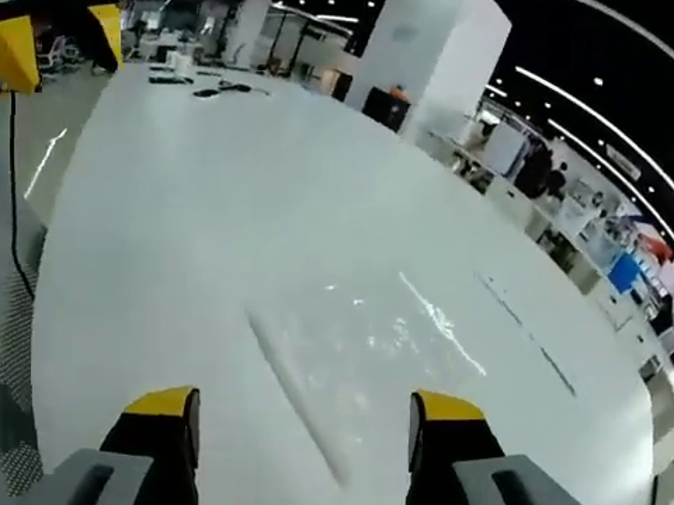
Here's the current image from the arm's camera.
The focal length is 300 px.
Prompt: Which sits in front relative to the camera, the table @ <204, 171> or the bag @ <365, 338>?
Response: The bag.

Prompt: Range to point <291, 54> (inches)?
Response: 224.1 inches.

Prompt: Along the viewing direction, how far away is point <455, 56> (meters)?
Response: 2.299 meters.

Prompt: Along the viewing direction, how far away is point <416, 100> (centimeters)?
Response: 251.3 centimeters.

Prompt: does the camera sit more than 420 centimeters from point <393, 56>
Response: No.

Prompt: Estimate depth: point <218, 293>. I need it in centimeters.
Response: 23.8 centimeters.

